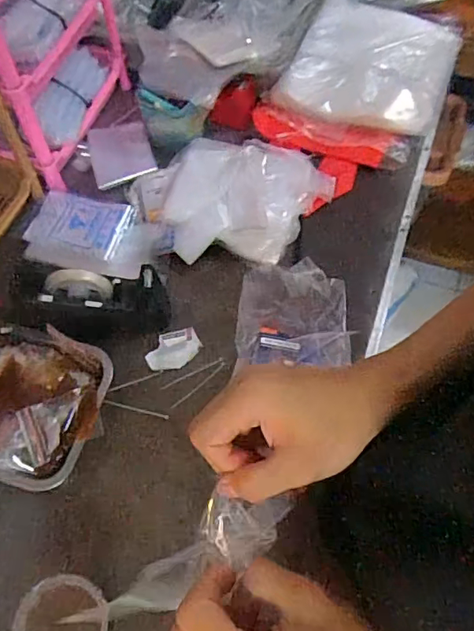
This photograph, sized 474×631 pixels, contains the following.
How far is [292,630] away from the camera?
0.277 metres

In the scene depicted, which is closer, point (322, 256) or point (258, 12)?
point (322, 256)

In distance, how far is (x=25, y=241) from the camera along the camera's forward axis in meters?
0.815

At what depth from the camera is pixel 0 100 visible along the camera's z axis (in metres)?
0.727

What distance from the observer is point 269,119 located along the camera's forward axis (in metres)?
0.892

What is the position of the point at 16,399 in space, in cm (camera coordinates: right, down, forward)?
(-28.5, 10.8, 67.1)

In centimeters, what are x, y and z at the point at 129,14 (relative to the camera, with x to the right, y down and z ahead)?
(-21.1, -58.8, 101.4)

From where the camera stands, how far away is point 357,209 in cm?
86.6

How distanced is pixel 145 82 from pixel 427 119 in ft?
1.562

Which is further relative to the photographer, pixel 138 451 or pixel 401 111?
pixel 401 111

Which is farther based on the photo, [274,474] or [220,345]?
[220,345]

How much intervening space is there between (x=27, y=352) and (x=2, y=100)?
35.7 cm

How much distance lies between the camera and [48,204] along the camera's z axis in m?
0.838

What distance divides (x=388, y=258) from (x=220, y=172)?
0.981 feet

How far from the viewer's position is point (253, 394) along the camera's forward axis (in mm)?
323

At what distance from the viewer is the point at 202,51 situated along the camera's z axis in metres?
0.905

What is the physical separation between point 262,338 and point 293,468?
0.360m

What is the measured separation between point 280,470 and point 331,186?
631 millimetres

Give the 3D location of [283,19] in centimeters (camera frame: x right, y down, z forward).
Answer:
(8.6, -55.0, 97.1)

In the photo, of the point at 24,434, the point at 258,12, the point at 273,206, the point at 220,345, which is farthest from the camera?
the point at 258,12

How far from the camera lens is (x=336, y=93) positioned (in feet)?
3.085

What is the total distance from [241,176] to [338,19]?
0.441 metres

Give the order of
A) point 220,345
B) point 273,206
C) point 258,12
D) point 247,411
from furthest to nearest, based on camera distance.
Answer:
1. point 258,12
2. point 273,206
3. point 220,345
4. point 247,411
